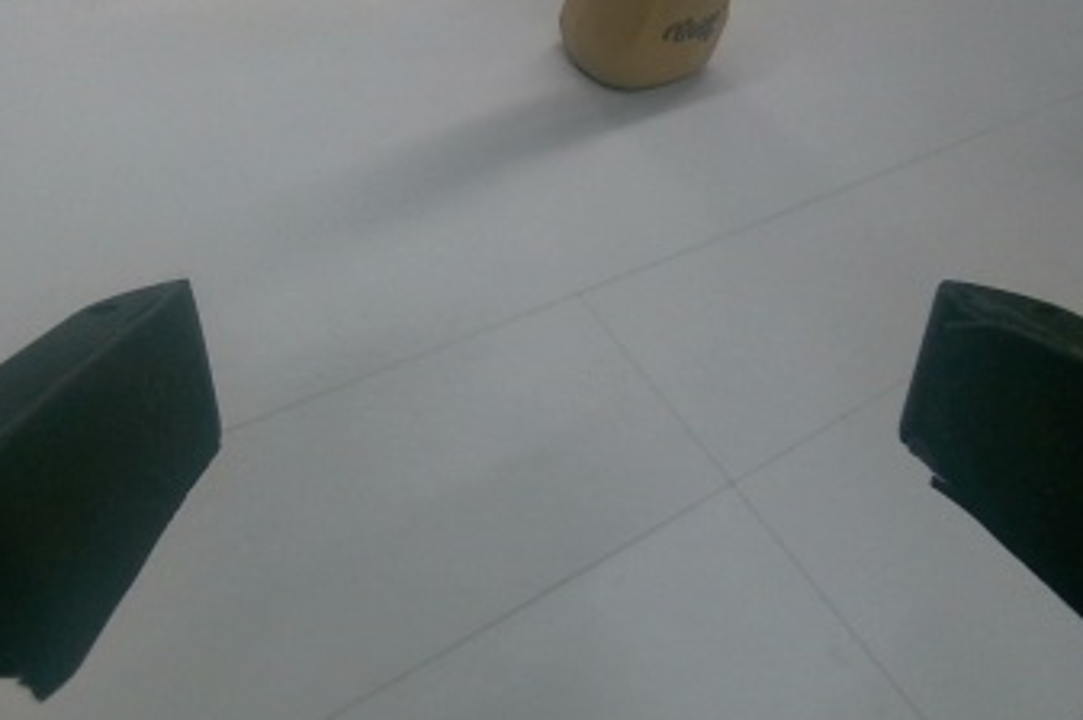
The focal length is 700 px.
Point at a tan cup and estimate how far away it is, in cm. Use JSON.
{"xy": [641, 27], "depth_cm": 33.0}
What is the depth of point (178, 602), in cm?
18.9
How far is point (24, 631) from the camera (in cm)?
5.9
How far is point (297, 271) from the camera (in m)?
0.264
